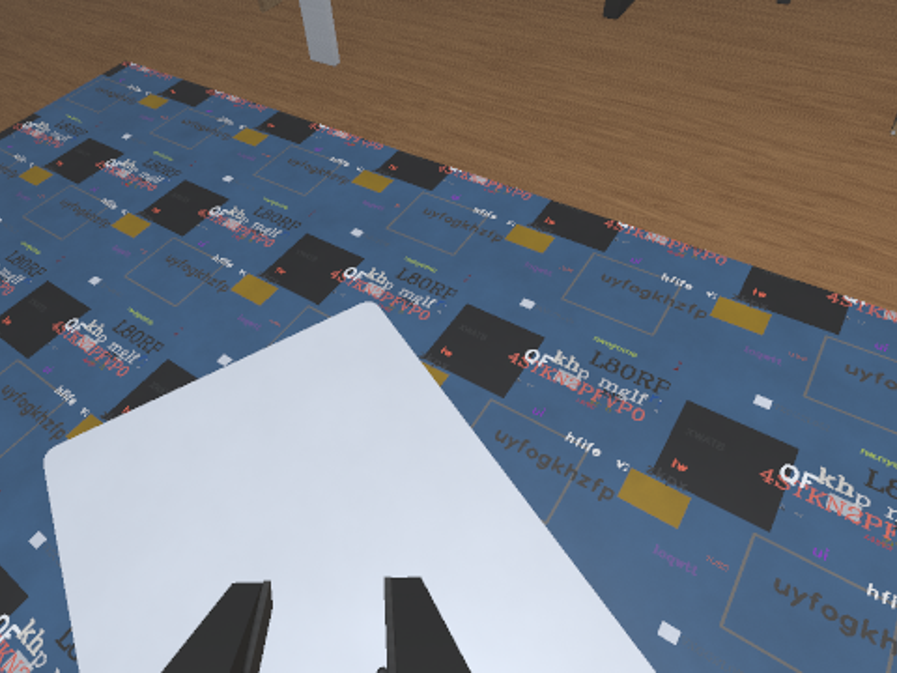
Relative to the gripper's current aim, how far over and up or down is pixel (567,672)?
About 12.8 centimetres to the right and 21.6 centimetres down.

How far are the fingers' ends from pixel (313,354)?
Close to 42.3 centimetres.

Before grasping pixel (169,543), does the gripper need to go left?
yes

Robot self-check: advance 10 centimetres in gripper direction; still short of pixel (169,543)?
yes

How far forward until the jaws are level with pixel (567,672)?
18.5 centimetres more.

